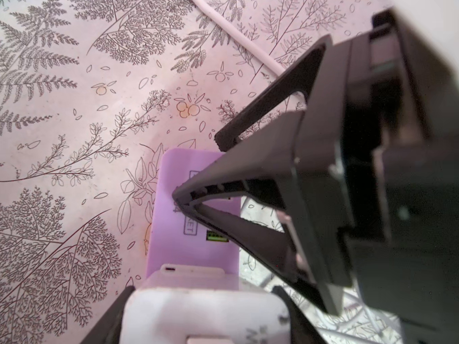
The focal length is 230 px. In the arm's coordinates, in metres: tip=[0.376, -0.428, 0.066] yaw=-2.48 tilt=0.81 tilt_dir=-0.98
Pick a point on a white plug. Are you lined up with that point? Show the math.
White plug: pixel (207, 320)
Going straight down, the gripper lands at: (205, 298)
Offset right in the image ≈ -0.002 m
Offset up in the image ≈ -0.001 m
Image right, in the arm's axes = (cos(yaw), sin(yaw)) = (cos(-2.48), sin(-2.48)) = (-0.789, -0.614)
Image up, in the arm's axes = (-sin(yaw), cos(yaw)) = (0.614, -0.789)
Move = offset right · image right + offset up · image up = -0.002 · (-0.789, -0.614) + (-0.001) · (0.614, -0.789) = (0.001, 0.002) m
Goal = tip + move = (0.376, -0.428) + (0.001, 0.002) = (0.377, -0.426) m
Distance to move = √(0.001² + 0.002²) = 0.002 m
Lined up (within 0.02 m)? 0.002 < 0.02, so yes
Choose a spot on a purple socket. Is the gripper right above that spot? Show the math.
Purple socket: pixel (193, 230)
Going straight down, the gripper lands at: (205, 298)
Offset right in the image ≈ -0.005 m
Offset up in the image ≈ 0.028 m
Image right, in the arm's axes = (cos(yaw), sin(yaw)) = (cos(-2.48), sin(-2.48)) = (-0.789, -0.614)
Image up, in the arm's axes = (-sin(yaw), cos(yaw)) = (0.614, -0.789)
Move = offset right · image right + offset up · image up = -0.005 · (-0.789, -0.614) + 0.028 · (0.614, -0.789) = (0.021, -0.019) m
Goal = tip + move = (0.376, -0.428) + (0.021, -0.019) = (0.397, -0.447) m
Distance to move = √(0.021² + (-0.019)²) = 0.028 m
Lined up (within 0.02 m)? 0.028 ≥ 0.02, so no
